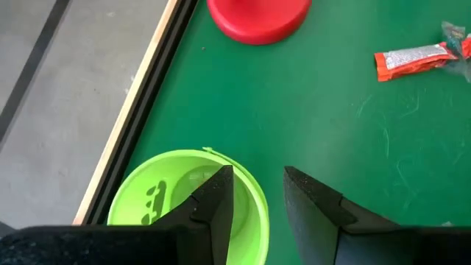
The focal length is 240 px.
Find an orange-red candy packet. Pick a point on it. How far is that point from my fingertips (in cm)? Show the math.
Where the fingertips would meet: pixel (259, 176), depth ≈ 11.0 cm
Orange-red candy packet: pixel (402, 62), depth ≈ 31.1 cm
Forward = object depth - fingertip depth = 31.1 - 11.0 = 20.1 cm
Right of the fingertips ≈ 20.8 cm
Down from the fingertips ≈ -11.5 cm
Distance = √(forward² + right² + down²) = √(20.1² + 20.8² + (-11.5)²) = 31.1 cm
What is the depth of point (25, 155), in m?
1.236
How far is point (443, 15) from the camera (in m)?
0.323
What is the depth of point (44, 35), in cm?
127.8
